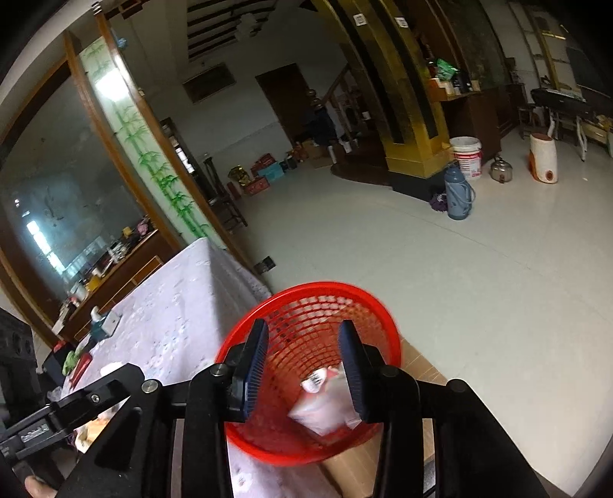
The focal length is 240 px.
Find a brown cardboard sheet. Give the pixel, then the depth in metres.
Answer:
[418, 364], 0.317 metres

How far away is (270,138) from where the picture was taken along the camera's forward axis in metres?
4.244

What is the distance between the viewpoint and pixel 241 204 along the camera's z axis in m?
3.910

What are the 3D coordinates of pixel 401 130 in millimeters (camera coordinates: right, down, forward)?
(748, -1015, 1453)

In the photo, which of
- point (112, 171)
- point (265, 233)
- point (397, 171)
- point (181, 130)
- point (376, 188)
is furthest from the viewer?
point (181, 130)

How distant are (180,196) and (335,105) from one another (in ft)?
7.923

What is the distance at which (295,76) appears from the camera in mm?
3759

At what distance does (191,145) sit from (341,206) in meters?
3.388

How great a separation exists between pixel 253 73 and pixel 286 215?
3.444 metres

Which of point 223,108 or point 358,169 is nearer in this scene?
point 358,169

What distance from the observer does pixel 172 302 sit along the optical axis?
1.707 ft

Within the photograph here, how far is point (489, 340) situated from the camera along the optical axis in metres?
0.742

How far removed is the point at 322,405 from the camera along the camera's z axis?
0.831 feet

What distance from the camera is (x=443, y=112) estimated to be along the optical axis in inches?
53.22

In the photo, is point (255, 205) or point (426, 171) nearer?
point (426, 171)

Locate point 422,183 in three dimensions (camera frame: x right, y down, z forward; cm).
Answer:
(95.9, -64.8, 162.5)

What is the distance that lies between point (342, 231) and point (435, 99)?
1.382m

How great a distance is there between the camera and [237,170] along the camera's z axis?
4.188 metres

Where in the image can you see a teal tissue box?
(100, 325)
